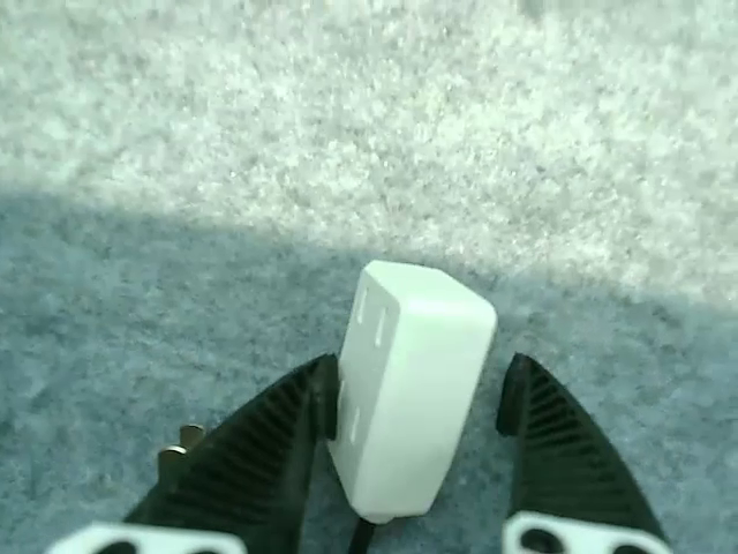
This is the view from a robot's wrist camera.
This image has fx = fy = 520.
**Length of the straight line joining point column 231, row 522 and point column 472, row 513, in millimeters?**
Roughly 77 mm.

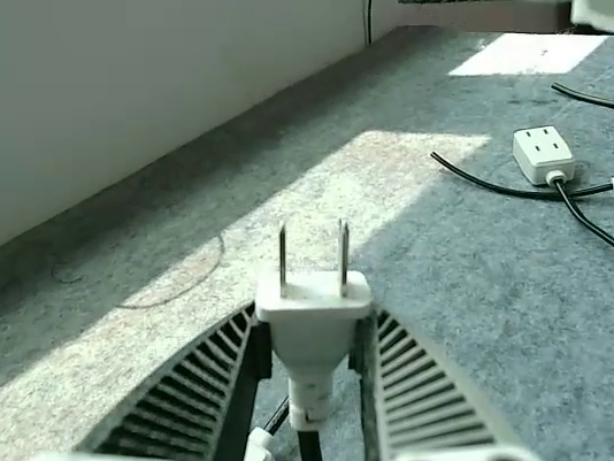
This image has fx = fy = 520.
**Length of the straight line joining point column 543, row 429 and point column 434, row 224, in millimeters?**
Roughly 155 mm.

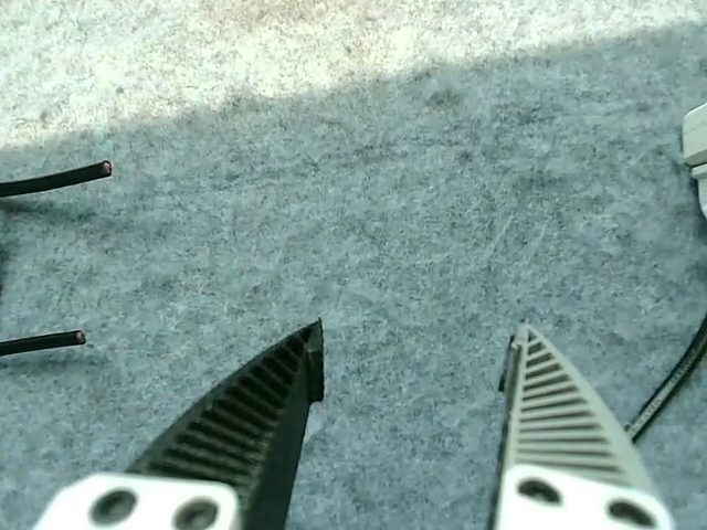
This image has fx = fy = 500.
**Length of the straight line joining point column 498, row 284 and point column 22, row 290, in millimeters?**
Roughly 182 mm.

